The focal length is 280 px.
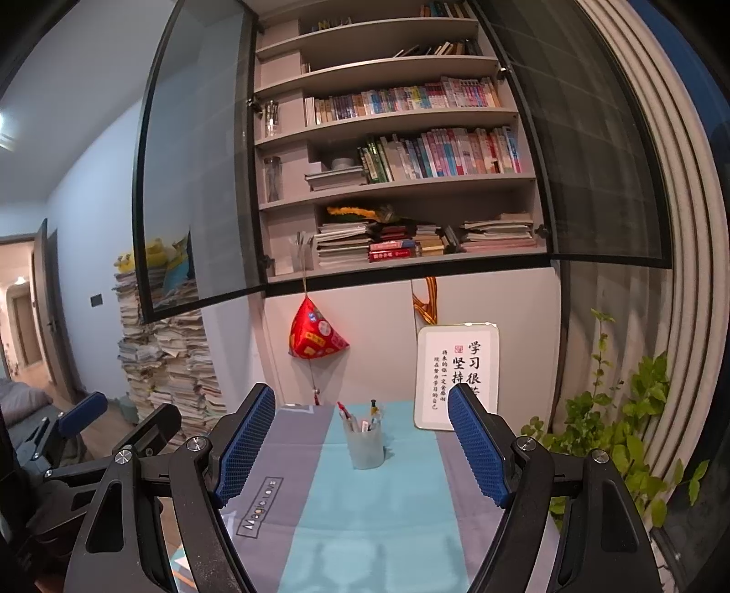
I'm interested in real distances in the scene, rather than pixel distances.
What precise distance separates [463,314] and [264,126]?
3.386ft

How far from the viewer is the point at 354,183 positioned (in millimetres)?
898

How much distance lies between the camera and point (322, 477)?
1.552 ft

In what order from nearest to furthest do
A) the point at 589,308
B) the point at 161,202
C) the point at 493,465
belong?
the point at 493,465
the point at 161,202
the point at 589,308

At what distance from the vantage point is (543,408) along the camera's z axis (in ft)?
2.964

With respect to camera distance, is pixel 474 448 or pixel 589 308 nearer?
pixel 474 448

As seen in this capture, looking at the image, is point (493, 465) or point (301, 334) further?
point (301, 334)

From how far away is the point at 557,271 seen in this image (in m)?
0.802

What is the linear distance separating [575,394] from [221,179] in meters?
1.470

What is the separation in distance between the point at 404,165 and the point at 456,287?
502 millimetres

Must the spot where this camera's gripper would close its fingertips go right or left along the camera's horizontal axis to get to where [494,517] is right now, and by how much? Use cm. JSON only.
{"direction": "right", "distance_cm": 20.0}

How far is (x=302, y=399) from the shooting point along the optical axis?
3.328ft

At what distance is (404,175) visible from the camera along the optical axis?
95.9 cm

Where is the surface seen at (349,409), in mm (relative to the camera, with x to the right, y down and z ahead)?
(-37, 267, 733)

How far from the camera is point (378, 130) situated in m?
0.915

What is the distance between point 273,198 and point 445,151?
2.218 ft

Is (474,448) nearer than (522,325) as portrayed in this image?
Yes

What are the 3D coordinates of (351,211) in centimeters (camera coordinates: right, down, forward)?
(-3.8, -35.4, 95.4)

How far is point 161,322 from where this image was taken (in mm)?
1091

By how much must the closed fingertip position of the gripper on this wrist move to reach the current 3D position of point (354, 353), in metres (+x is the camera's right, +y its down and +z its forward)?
(-0.028, 0.106, 0.819)

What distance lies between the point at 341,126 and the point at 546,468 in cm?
108.0

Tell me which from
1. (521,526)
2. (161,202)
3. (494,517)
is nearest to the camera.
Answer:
(521,526)

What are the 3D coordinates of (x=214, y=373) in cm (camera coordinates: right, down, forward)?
(-64.1, 26.8, 107.5)

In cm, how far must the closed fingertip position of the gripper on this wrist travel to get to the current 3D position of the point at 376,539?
35.4

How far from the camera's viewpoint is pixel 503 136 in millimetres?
858

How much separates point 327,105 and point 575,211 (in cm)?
101.7

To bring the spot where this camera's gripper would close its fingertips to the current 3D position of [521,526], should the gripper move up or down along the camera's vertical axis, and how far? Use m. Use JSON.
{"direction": "down", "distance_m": 0.018}
